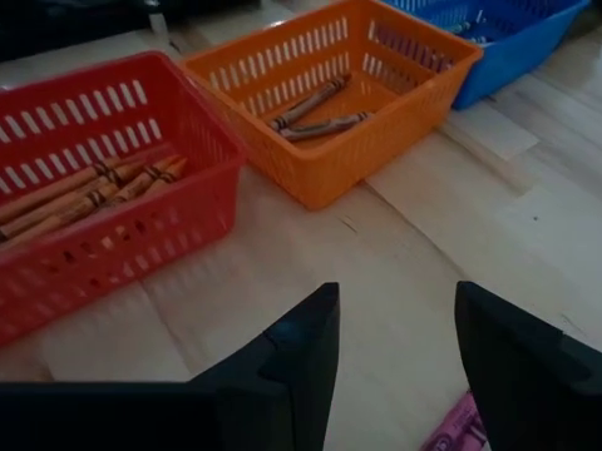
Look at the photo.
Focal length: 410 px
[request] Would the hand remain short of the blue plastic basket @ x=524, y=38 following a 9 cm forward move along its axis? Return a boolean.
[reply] True
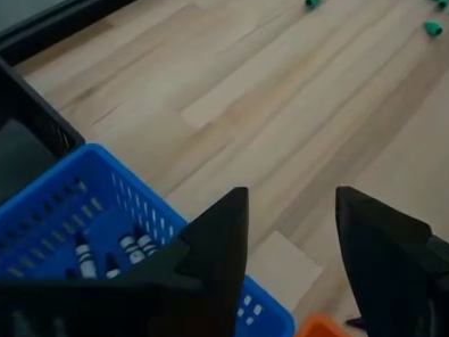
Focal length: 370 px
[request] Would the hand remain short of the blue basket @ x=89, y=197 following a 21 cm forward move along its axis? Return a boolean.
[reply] False
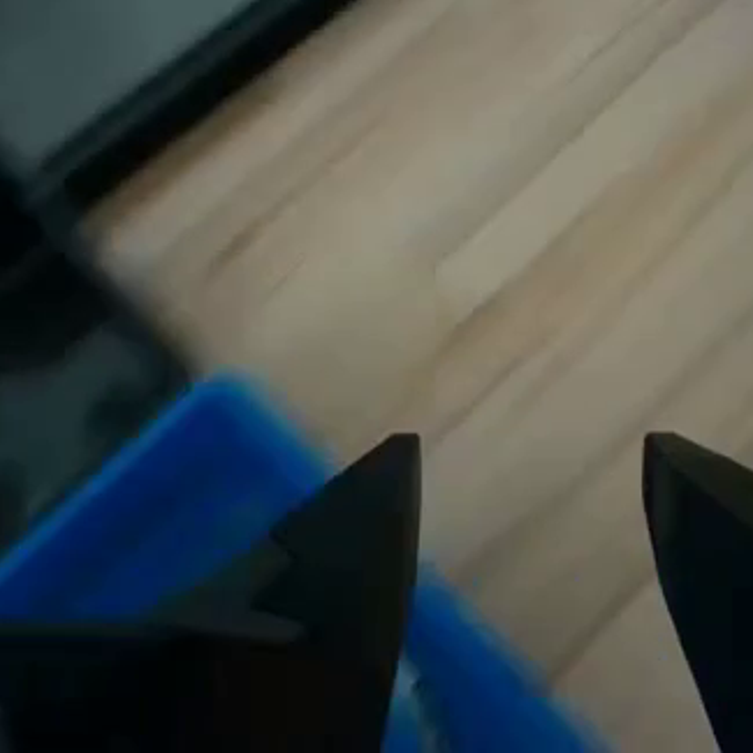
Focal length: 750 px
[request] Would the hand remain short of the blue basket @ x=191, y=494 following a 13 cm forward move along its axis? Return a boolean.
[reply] False
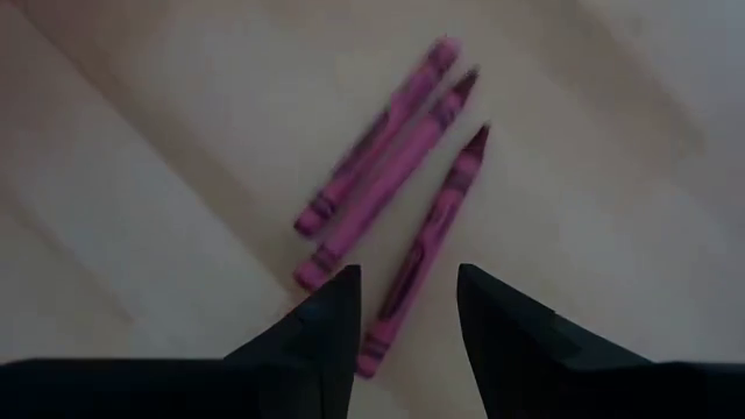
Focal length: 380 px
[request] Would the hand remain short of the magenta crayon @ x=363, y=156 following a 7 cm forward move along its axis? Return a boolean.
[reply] False
